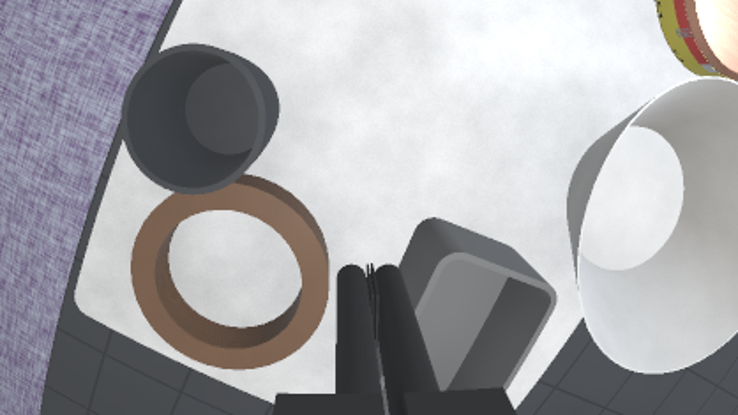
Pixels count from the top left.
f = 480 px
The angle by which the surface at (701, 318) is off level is 67°.
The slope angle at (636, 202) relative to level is 0°.
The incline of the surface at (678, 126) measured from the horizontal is 66°.
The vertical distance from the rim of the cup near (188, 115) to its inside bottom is 6.9cm.
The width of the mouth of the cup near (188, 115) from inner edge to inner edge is 5.0cm.
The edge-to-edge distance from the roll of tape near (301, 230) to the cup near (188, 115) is 0.6cm.
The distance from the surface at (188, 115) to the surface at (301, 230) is 8.2cm.
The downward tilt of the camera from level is 75°.
